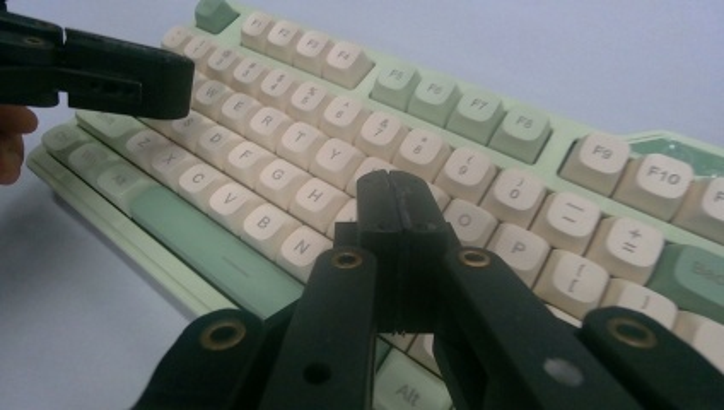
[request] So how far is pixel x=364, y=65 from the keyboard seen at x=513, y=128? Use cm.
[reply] 7.4 centimetres.
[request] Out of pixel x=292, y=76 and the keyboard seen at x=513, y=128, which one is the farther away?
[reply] Pixel x=292, y=76.
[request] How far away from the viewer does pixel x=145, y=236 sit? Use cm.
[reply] 14.7 centimetres.
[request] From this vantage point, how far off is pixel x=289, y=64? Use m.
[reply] 0.185 metres.
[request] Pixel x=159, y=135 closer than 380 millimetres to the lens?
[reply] Yes.
